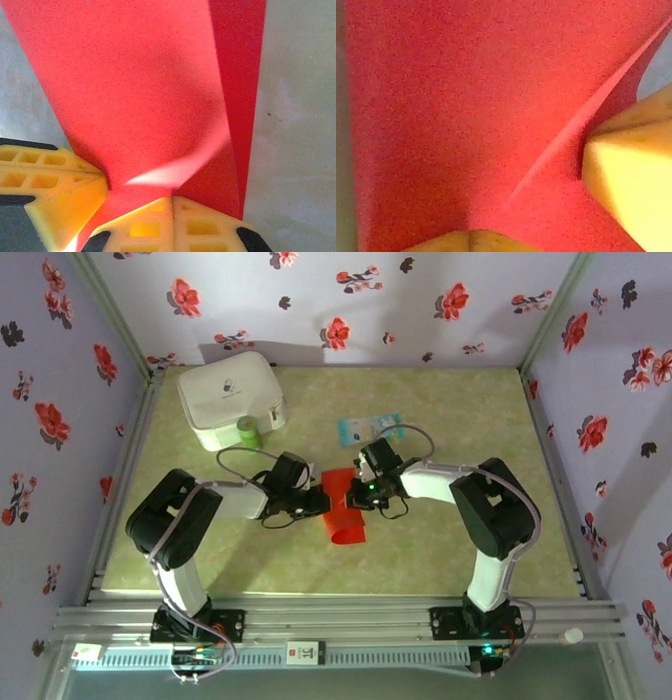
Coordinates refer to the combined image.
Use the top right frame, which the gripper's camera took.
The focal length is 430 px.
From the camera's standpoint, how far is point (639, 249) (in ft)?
0.49

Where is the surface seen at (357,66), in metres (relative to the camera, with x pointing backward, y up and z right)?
(-0.070, 0.010, -0.024)

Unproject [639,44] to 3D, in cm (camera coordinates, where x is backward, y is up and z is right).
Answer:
(-12.8, 2.4, 3.9)

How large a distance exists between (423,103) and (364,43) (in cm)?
1.7

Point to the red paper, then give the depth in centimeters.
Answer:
(520, 14), 9.1 centimeters

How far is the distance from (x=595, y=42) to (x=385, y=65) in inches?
2.34

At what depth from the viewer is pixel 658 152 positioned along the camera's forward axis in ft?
0.34

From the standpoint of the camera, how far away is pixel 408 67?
0.251ft

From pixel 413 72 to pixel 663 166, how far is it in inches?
2.34

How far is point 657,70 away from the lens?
14.6 cm

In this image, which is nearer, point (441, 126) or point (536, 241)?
point (441, 126)

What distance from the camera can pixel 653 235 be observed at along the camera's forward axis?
10.8 cm

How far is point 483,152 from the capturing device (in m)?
0.09

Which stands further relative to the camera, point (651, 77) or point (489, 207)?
point (651, 77)

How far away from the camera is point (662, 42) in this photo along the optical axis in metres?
0.14

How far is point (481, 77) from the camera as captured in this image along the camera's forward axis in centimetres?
8.9

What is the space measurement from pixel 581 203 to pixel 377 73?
0.248 ft
